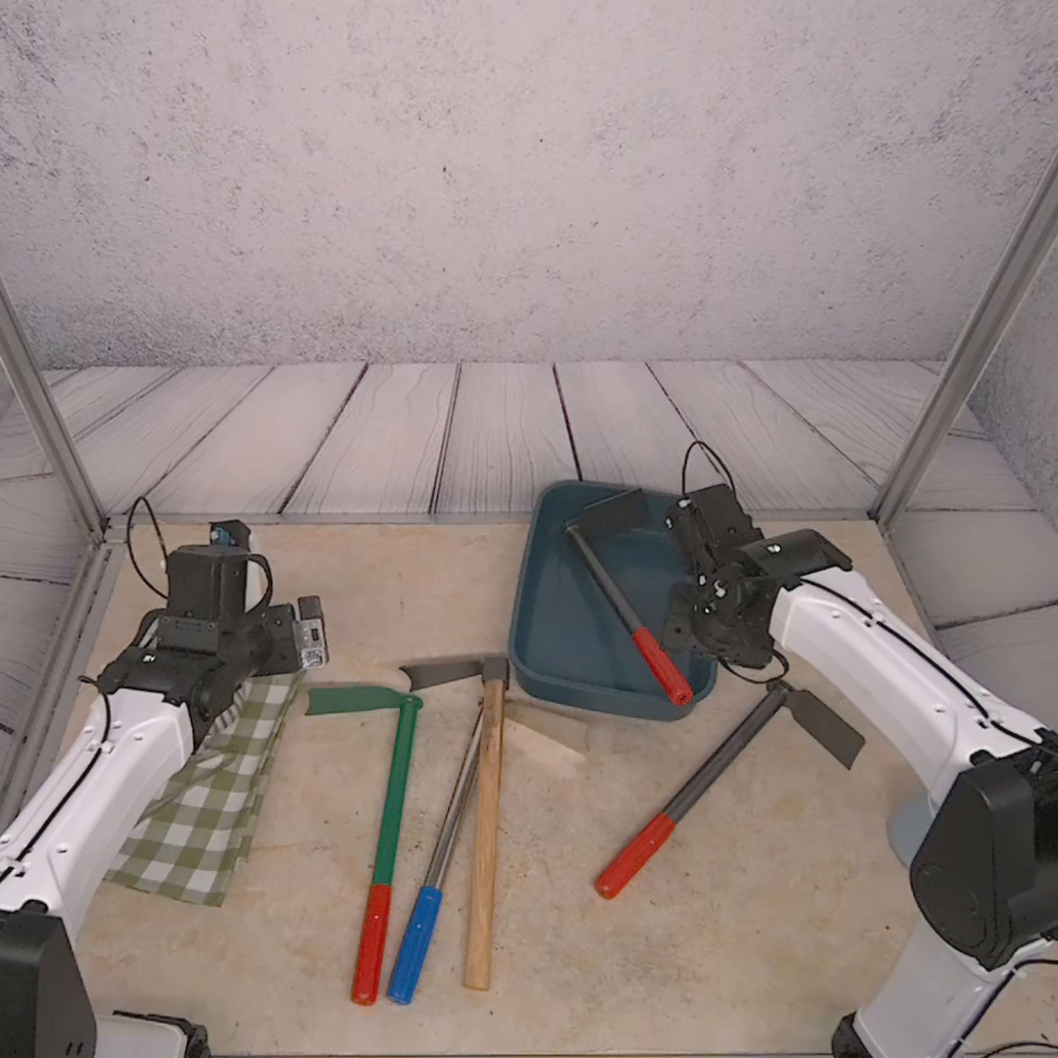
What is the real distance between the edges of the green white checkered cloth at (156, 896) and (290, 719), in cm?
23.6
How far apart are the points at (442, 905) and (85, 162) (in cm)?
86.9
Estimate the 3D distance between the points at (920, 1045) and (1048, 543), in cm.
61.0
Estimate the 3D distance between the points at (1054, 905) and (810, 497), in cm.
86.4
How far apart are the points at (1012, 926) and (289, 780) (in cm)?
70.2
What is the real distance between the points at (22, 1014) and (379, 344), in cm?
83.5
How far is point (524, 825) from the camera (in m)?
0.930
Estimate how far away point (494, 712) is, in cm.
96.5
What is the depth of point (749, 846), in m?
0.916
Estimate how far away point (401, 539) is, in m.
1.218
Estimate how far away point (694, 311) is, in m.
1.029
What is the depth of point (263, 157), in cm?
88.9
